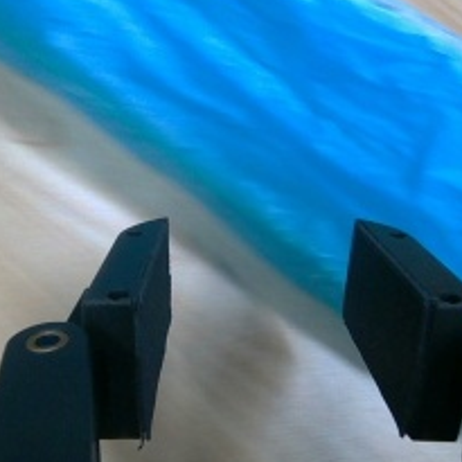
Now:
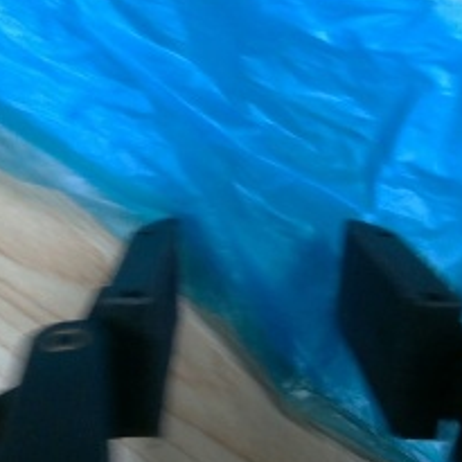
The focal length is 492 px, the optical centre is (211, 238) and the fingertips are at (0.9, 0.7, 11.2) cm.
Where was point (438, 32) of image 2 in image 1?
[454, 81]
